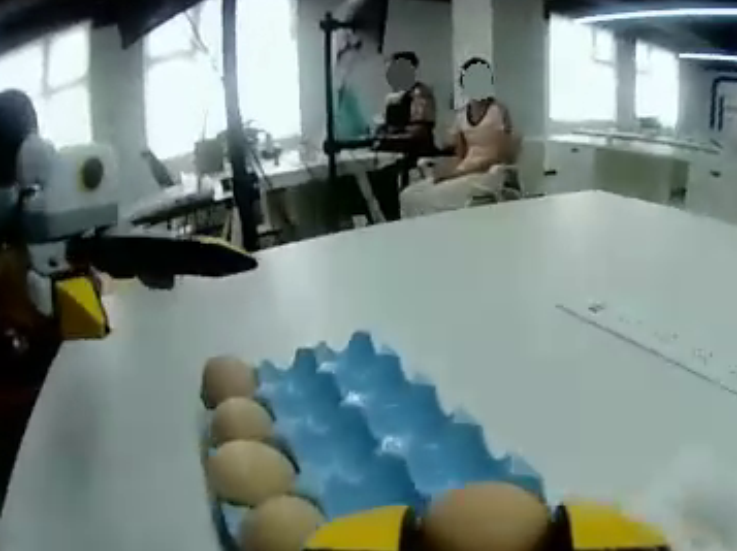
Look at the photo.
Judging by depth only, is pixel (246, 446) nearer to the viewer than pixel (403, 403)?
yes
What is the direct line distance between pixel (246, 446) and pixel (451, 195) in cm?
roughly 203.9 cm
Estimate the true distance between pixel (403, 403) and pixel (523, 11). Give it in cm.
roughly 468.1 cm
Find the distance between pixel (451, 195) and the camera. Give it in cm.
roughly 212.7 cm
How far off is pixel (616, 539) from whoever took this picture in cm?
roughly 6.8 cm
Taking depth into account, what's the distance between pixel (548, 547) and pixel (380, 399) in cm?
roughly 19.2 cm
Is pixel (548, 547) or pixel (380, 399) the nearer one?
pixel (548, 547)
